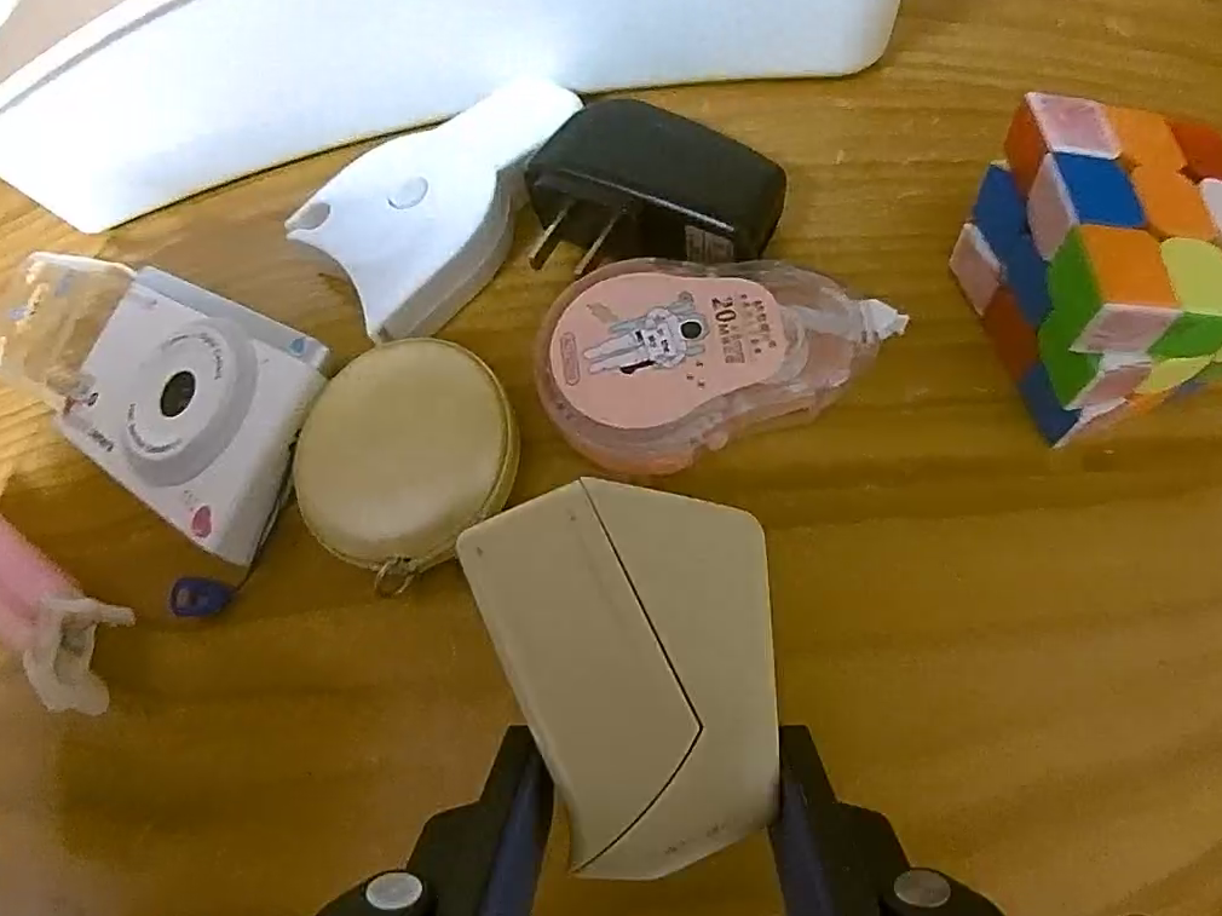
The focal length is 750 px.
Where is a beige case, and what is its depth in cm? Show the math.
Position in the image: (638, 657)
Edges: (586, 478), (722, 850)
Apparent span = sqrt((722 - 586)**2 + (850 - 478)**2) = 396 px
Actual span ~ 5.8 cm
Distance from the camera = focal length * actual span / apparent span = 750 * 5.8 / 396 = 11.0 cm
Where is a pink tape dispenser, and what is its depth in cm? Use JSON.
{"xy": [686, 367], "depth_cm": 14.9}
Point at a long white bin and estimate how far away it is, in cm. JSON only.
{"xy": [456, 4], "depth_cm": 14.5}
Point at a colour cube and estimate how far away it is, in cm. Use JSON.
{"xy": [1122, 282], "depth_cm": 10.7}
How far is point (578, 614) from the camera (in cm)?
10.7
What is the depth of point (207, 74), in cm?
14.6
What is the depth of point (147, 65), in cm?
13.5
